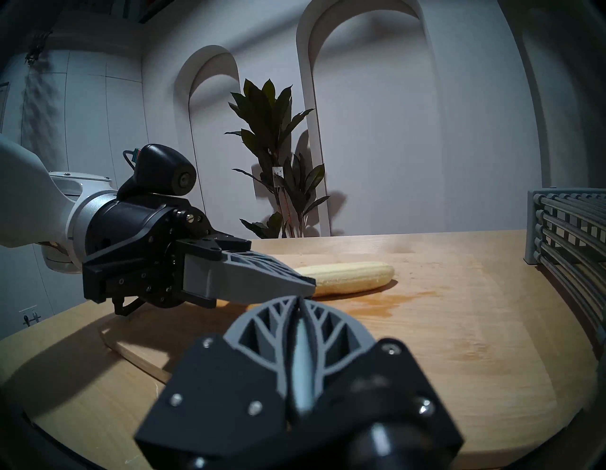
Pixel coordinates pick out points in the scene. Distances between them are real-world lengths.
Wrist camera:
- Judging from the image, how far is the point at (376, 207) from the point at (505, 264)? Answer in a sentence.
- The point at (376, 207) and the point at (505, 264) sit about 137.6 cm from each other.
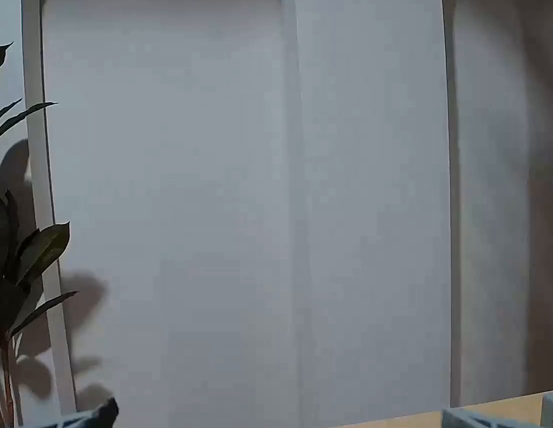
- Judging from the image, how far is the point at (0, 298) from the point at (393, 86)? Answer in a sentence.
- The point at (0, 298) and the point at (393, 86) sit about 132.9 cm from each other.
